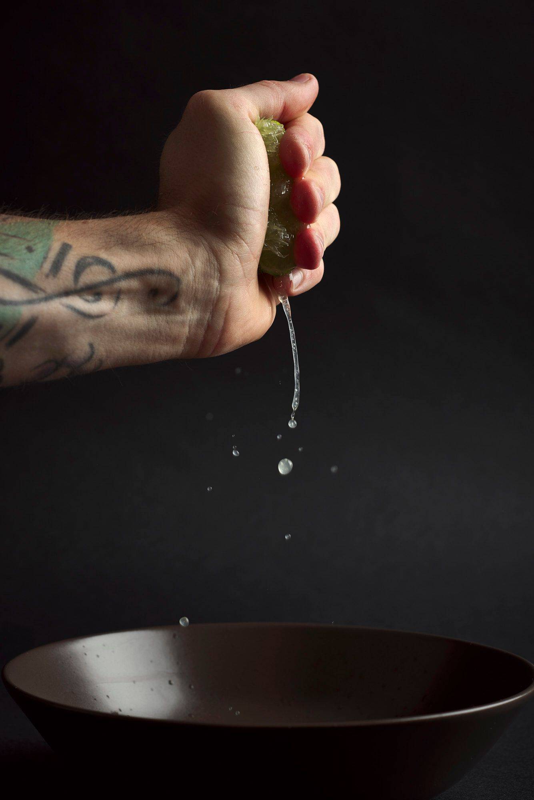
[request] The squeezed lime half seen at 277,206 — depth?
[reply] 52.0 cm
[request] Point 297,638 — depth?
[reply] 51.0 cm
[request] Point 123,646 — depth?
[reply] 49.8 cm
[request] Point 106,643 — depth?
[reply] 49.3 cm
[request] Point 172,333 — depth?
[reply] 51.1 cm
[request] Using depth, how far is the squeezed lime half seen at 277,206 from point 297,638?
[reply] 15.8 cm
